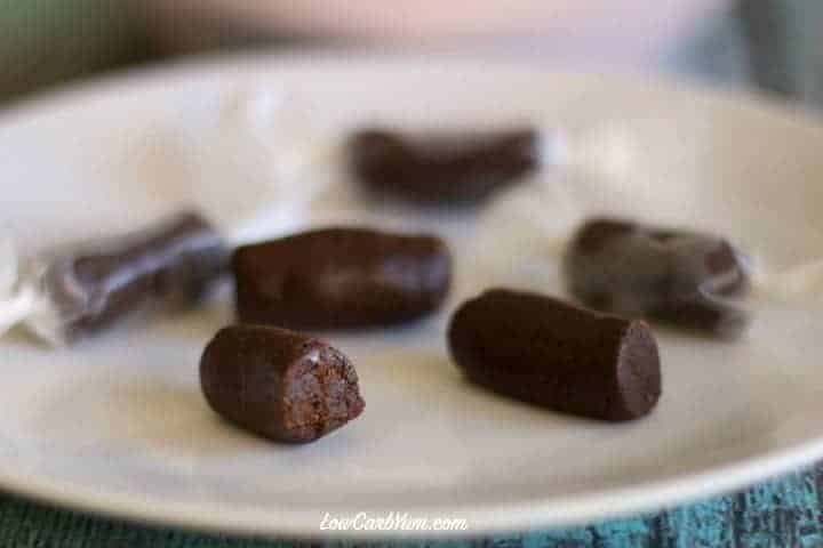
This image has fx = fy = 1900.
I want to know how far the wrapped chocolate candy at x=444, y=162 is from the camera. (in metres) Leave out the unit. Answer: 0.364
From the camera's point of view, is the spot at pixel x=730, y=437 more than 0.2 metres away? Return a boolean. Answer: true
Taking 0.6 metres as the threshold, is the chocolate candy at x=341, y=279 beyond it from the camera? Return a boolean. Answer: false
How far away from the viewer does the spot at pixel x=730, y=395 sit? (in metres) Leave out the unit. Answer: 0.293
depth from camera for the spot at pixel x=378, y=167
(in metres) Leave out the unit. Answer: 0.367
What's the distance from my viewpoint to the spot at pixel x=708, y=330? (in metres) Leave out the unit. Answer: 0.309
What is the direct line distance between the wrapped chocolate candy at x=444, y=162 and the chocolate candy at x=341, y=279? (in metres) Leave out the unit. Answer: 0.062
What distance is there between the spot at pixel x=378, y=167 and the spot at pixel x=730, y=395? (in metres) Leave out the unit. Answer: 0.101
